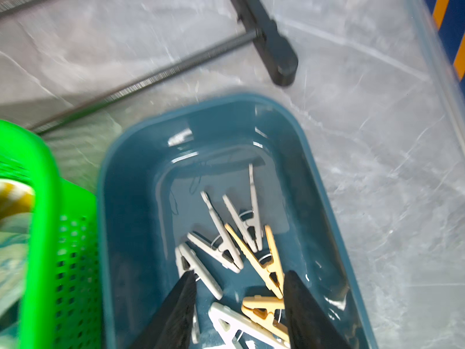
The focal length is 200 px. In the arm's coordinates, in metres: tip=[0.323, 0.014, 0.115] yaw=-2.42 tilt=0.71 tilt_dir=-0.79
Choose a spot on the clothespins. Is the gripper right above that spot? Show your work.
Clothespins: pixel (238, 241)
Going straight down, the gripper lands at: (245, 253)
Error right in the picture ~ -0.006 m
Error up in the picture ~ 0.010 m
Picture right, in the arm's axes = (cos(yaw), sin(yaw)) = (cos(-2.42), sin(-2.42)) = (-0.751, -0.661)
Picture up, in the arm's axes = (-sin(yaw), cos(yaw)) = (0.661, -0.751)
Move = error right * picture right + error up * picture up = -0.006 * (-0.751, -0.661) + 0.010 * (0.661, -0.751) = (0.011, -0.004) m
New position = tip + move = (0.323, 0.014) + (0.011, -0.004) = (0.334, 0.010) m
Distance to move = sqrt(0.011**2 + (-0.004)**2) = 0.012 m
Lined up (within 0.02 m)? 0.012 < 0.02, so yes
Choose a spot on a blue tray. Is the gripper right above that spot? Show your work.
Blue tray: pixel (135, 181)
Going straight down, the gripper lands at: (245, 253)
Error right in the picture ~ -0.102 m
Error up in the picture ~ 0.059 m
Picture right, in the arm's axes = (cos(yaw), sin(yaw)) = (cos(-2.42), sin(-2.42)) = (-0.751, -0.661)
Picture up, in the arm's axes = (-sin(yaw), cos(yaw)) = (0.661, -0.751)
Move = error right * picture right + error up * picture up = -0.102 * (-0.751, -0.661) + 0.059 * (0.661, -0.751) = (0.116, 0.023) m
New position = tip + move = (0.323, 0.014) + (0.116, 0.023) = (0.439, 0.037) m
Distance to move = sqrt(0.116**2 + 0.023**2) = 0.118 m
Lined up (within 0.02 m)? 0.118 >= 0.02, so no
